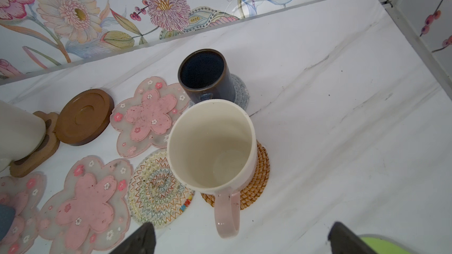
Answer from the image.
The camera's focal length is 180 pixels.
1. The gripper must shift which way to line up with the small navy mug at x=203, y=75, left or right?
Left
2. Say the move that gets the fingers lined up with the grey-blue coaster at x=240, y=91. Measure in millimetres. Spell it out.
Right three millimetres, up nine millimetres
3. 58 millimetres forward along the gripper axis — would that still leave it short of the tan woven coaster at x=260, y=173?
Yes
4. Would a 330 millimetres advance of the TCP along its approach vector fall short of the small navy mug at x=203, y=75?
No
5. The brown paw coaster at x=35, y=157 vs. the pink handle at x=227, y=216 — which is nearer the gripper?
The pink handle
